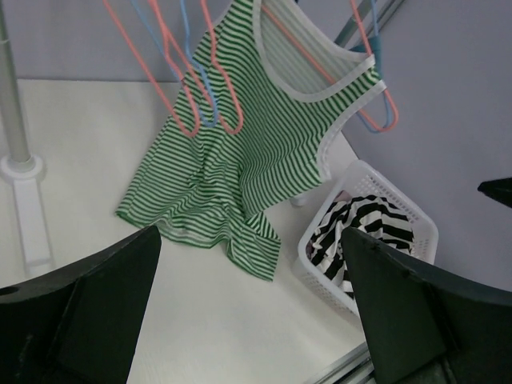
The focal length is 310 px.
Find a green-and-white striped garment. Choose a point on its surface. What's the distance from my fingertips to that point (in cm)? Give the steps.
Where the fingertips would meet: pixel (253, 235), depth ≈ 14.9 cm
Green-and-white striped garment: pixel (205, 187), depth ≈ 61.6 cm
Forward = object depth - fingertip depth = 61.6 - 14.9 = 46.7 cm
Right of the fingertips ≈ -10.1 cm
Down from the fingertips ≈ -3.4 cm
Total distance = sqrt(forward^2 + right^2 + down^2) = sqrt(46.7^2 + (-10.1)^2 + (-3.4)^2) = 47.9 cm
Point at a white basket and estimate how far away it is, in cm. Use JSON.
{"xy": [362, 180], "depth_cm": 75.6}
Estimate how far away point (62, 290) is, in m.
0.076
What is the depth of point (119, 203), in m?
0.551
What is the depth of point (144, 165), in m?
0.598
